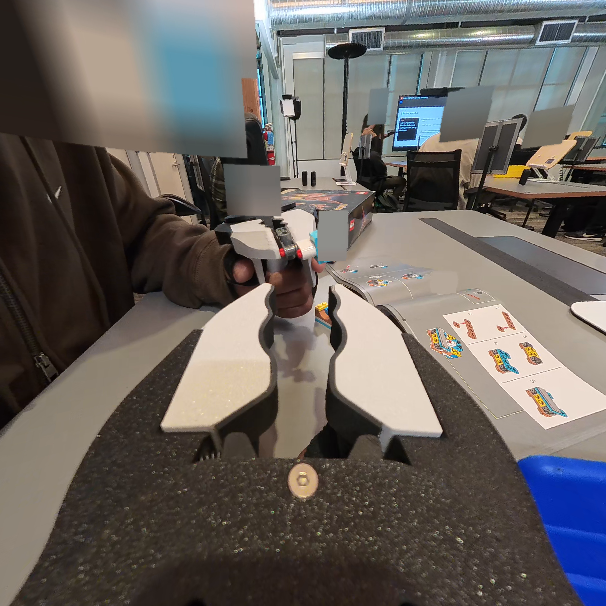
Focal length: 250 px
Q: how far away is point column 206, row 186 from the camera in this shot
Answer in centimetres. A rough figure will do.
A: 190 cm
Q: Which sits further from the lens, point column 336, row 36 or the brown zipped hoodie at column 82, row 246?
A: point column 336, row 36
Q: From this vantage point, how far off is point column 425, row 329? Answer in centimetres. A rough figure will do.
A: 25 cm
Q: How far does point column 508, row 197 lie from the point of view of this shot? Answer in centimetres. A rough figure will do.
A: 445 cm
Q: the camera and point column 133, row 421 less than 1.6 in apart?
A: no
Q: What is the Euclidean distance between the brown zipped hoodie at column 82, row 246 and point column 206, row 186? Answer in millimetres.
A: 1854 mm
